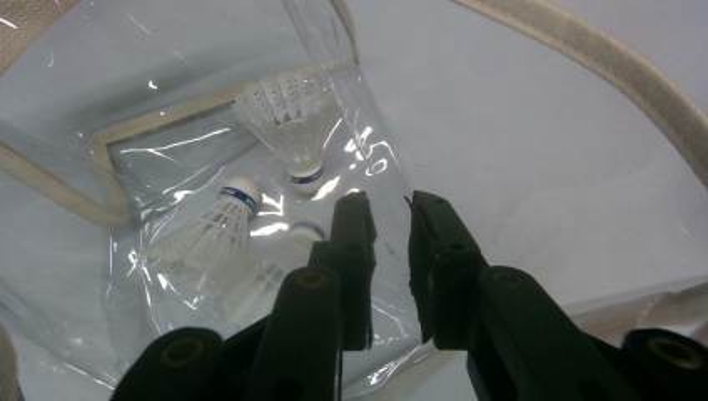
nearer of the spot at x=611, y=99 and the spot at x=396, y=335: spot at x=396, y=335
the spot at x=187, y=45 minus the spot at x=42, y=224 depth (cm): 4
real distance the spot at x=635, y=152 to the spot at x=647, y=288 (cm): 13
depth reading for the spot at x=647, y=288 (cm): 33
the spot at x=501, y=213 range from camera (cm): 31
